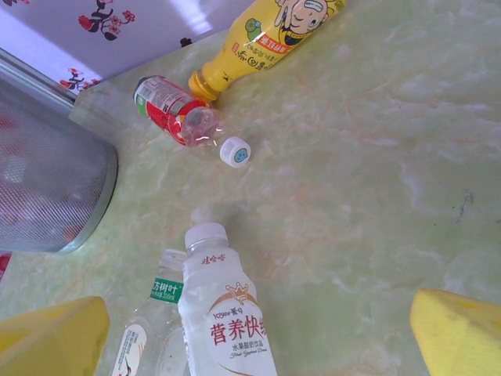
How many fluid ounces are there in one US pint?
16 US fluid ounces
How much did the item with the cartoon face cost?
The photo does not show that.
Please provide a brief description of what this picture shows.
Several plastic drink bottles lie on a pale green marbled surface beside a grey mesh container, with yellow gripper fingers at the lower edges.
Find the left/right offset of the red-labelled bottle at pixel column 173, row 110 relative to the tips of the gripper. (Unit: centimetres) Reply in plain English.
My estimate is 9.7cm left.
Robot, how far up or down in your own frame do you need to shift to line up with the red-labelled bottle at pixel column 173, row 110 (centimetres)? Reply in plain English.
Shift 0.5cm up to line up.
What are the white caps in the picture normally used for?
They are used to seal containers so that the contents do not spill.
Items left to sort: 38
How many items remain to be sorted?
38 items
